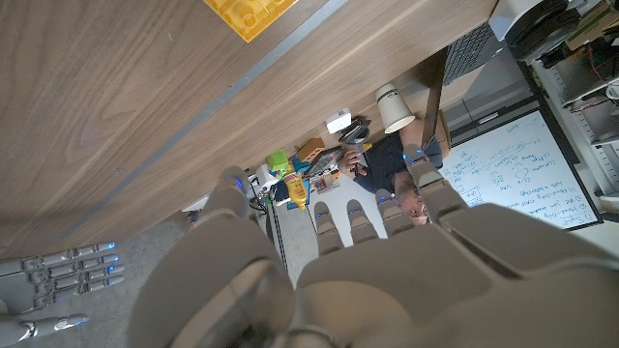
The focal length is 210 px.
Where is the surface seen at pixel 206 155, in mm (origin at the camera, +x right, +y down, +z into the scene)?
(-229, -60, 471)

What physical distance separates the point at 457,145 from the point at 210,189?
74.30 inches

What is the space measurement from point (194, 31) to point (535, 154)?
220.9 centimetres

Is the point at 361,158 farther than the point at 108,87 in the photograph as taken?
Yes

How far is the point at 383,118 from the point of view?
2.054ft

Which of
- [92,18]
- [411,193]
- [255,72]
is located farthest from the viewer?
[411,193]

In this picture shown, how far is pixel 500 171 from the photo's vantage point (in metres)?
1.643

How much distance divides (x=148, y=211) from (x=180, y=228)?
21.99 inches

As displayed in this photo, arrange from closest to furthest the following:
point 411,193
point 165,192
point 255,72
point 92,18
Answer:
point 92,18, point 255,72, point 165,192, point 411,193

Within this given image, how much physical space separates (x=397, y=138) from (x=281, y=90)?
1.007 m

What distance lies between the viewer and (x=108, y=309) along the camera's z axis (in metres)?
0.800

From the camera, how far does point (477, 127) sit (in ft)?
5.609

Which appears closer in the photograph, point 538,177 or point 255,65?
point 255,65

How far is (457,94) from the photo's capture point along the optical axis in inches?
38.52

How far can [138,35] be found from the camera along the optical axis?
0.202 metres

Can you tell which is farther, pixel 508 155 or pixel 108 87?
pixel 508 155

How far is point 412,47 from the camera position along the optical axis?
39.5 centimetres

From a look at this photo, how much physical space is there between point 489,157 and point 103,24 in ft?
7.103

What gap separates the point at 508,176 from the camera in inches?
64.01

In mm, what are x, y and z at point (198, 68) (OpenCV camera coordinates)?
(-135, -130, 259)

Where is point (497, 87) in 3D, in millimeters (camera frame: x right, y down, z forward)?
(1521, -727, 1742)

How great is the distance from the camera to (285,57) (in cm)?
29.7

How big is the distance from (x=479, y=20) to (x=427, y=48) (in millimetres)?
94
